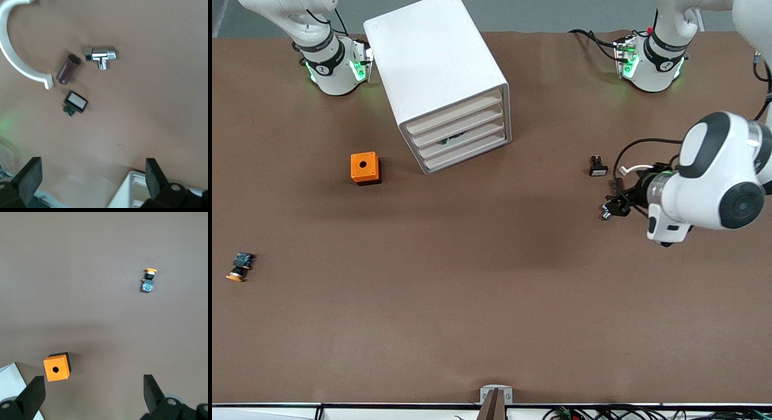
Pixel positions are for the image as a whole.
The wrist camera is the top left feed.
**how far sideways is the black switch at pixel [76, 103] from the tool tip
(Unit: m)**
Left: 0.054 m

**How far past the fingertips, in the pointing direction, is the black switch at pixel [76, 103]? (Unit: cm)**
23.9 cm

